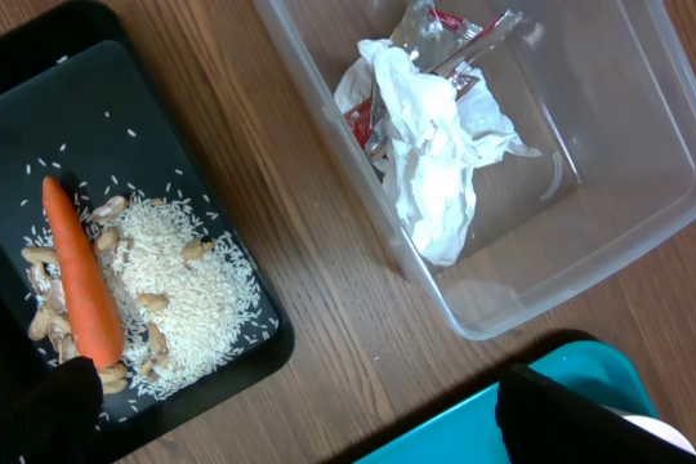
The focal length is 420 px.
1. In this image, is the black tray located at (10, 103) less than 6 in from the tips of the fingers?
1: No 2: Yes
1
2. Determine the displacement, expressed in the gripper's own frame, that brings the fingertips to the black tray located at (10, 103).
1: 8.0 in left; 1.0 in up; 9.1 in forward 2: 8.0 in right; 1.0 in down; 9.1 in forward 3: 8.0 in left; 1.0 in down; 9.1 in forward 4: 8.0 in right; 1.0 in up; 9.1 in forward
1
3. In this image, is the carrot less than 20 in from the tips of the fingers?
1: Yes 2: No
1
